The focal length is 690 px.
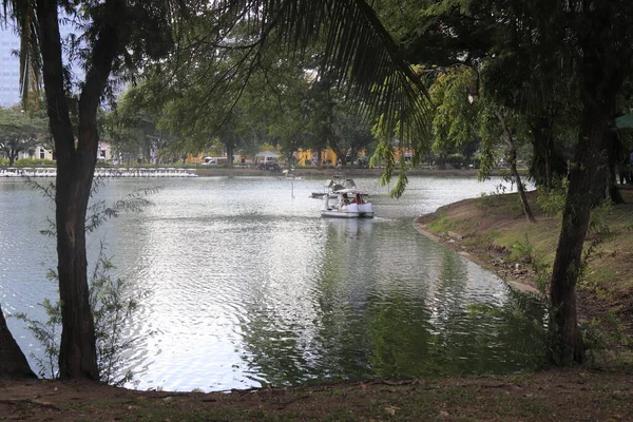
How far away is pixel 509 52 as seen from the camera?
25.8ft

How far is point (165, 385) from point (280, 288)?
5.76 metres

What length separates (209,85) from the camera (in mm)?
7078

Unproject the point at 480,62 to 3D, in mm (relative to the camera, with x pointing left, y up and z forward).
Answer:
(-3784, 3419, 15836)

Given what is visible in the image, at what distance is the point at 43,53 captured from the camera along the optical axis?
609cm

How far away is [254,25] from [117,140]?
10.9 ft

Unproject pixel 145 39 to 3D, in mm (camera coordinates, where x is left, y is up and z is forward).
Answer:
(1457, 1457, 5836)

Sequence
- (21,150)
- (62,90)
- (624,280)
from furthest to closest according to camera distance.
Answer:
(21,150), (624,280), (62,90)

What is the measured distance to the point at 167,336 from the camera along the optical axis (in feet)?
32.9

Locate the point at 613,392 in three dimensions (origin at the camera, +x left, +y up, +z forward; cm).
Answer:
(-232, -142, 536)

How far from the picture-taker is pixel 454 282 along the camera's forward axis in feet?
46.8

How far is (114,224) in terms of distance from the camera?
82.4 ft

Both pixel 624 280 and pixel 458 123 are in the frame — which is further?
pixel 458 123

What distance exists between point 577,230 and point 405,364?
9.22 ft

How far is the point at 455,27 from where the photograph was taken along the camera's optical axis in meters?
14.8

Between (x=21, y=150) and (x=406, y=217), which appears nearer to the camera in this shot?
(x=406, y=217)

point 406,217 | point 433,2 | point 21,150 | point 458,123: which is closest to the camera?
point 433,2

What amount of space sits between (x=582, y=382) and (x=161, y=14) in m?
4.75

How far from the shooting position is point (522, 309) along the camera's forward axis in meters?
7.19

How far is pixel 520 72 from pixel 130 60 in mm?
4189

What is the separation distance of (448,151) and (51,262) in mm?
17243

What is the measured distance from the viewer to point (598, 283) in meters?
11.9
